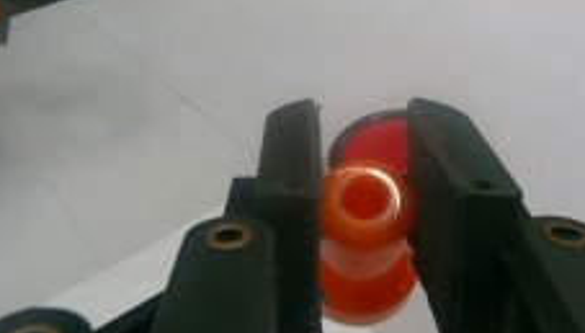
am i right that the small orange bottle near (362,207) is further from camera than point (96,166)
No

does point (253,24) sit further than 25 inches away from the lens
No

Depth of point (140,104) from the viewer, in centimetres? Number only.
35.4

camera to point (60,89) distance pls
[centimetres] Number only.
38.3

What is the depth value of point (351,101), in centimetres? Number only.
32.4

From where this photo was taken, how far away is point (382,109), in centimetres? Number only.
31.4

